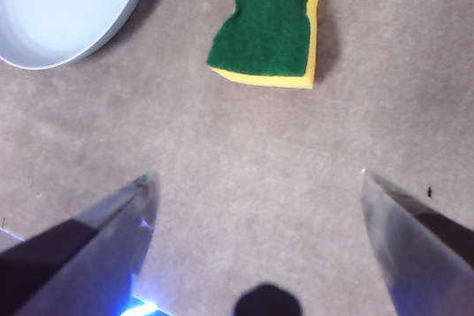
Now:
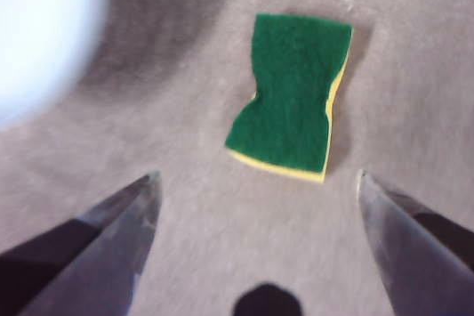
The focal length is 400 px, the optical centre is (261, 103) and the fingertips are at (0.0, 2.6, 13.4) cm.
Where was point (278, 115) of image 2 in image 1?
[256, 22]
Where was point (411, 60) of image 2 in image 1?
out of view
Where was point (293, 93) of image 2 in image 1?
out of view
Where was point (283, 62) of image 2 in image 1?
out of view
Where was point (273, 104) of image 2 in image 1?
[250, 13]
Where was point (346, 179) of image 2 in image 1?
[337, 84]
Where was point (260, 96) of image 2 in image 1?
[239, 9]
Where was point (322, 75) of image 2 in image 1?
out of view
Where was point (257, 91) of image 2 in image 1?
[236, 5]
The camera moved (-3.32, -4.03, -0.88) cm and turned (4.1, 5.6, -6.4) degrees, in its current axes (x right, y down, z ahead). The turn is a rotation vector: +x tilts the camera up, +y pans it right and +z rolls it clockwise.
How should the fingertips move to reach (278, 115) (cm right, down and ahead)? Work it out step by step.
In image 1: (256, 22)
Lens distortion: small
With the camera's turn undone = (256, 22) rotated by (-4.1, -5.6, 6.4) degrees = (225, 49)
Disparity in y = 49 - 115 = -66 px
Pixels from centre = 49 - 103 = -54 px
Depth = (focal length · move down - pixels from centre · move ahead) / disparity = (400 · (-4.03) - (-54) · (-0.88)) / (-66) = (-1612 - 47.52) / (-66) = -1659.52 / (-66) = 25.1 cm
Right of the camera = (x - centre x) · depth / focal length = (278 - 261) · 25.1 / 400 = 1.1 cm
Down from the camera = (y - centre y) · depth / focal length = (115 - 103) · 25.1 / 400 = 0.8 cm
Offset = (right, down, depth) - fingertips = (1.1, 0.8, 25.1) - (0.0, 2.6, 13.4) = (1.1, -1.8, 11.7) cm
Would closing now pinch that exact spot? no
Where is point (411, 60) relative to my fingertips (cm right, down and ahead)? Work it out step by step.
In image 1: out of view, so can't triangulate
Estimated depth ≈ 27.0 cm
Right of the camera = (x - centre x) · depth / focal length = (411 - 261) · 27.0 / 400 = 10.1 cm
Down from the camera = (y - centre y) · depth / focal length = (60 - 103) · 27.0 / 400 = -2.9 cm
Offset = (right, down, depth) - fingertips = (10.1, -2.9, 27.0) - (0.0, 2.6, 13.4) = (10.1, -5.5, 13.6) cm
Would closing now pinch that exact spot? no
